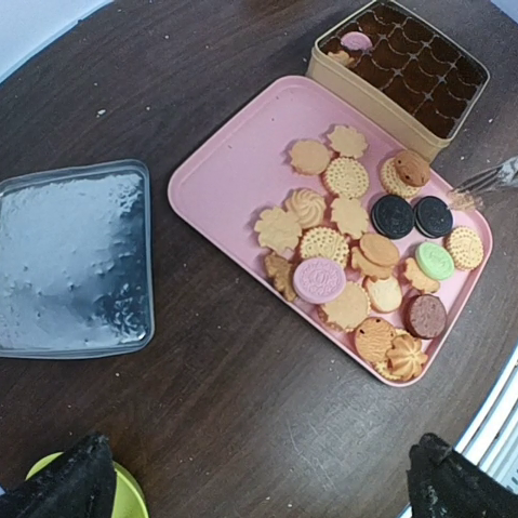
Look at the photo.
**Which object is more distant from the gripper's fingertips, the pink cookie near (x=319, y=280) or the pink tray near (x=238, y=175)?**
pink tray

**Based on this photo, does the end effector appear left of the green cookie near (x=435, y=260)? Write 1 for yes and 0 for no.**
1

**Seen from the wrist camera, is moving the pink tray near (x=238, y=175) toward the dark red cookie near (x=425, y=313) a move to the right or to the left?**
right

**Tell me if the green cookie near (x=435, y=260) is up or down from the pink tray near (x=238, y=175) in this photo.**
down

